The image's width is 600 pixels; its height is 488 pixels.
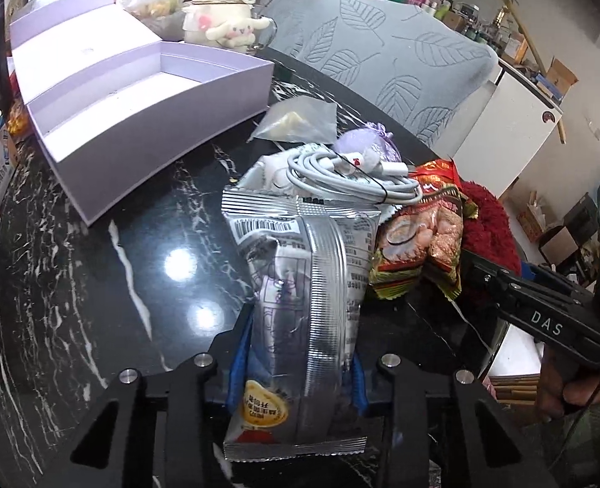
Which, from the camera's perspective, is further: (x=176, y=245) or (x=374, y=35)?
(x=374, y=35)

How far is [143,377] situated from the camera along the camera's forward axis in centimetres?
6.3

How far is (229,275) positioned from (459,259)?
13.7 cm

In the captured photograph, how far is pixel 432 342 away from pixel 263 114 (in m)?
0.262

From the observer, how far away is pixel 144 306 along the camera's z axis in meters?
0.120

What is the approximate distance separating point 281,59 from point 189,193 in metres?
0.385

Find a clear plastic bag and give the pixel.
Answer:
(295, 124)

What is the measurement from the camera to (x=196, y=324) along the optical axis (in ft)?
0.403

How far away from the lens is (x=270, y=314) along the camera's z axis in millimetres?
74

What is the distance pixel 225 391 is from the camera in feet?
0.211

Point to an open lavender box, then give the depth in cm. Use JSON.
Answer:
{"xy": [162, 130], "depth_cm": 15.5}

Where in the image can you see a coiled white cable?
(349, 175)

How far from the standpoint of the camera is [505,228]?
151 millimetres

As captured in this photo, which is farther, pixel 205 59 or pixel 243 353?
pixel 205 59

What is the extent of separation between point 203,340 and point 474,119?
5.301 ft

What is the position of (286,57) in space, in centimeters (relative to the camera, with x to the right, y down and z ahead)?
(-2.4, -37.0, 40.9)

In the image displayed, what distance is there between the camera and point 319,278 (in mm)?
77

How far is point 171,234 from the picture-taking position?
0.149 m

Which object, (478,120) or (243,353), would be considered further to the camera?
(478,120)

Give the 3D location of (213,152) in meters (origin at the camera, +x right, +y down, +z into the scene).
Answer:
(-0.074, -0.078, 0.199)

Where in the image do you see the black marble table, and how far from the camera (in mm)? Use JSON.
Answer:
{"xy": [87, 255], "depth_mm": 125}

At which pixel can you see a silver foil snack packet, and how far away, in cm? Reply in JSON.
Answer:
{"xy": [308, 279], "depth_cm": 7.6}
